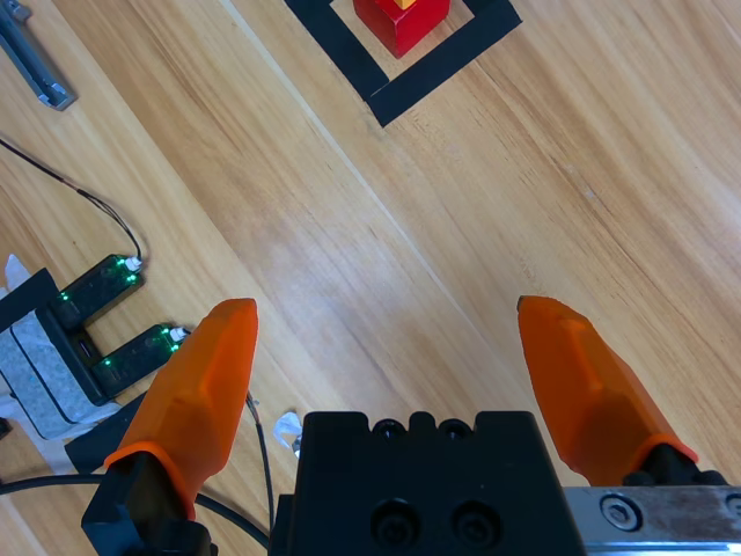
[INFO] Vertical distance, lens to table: 27.5cm
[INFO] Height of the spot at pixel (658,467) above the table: 18.4cm
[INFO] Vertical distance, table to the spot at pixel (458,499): 20.8cm
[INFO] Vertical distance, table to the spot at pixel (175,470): 19.2cm
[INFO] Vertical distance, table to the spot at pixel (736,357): 0.0cm
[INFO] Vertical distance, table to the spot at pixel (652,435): 18.1cm
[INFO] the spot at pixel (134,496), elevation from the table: 20.4cm
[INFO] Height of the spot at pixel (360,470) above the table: 20.5cm
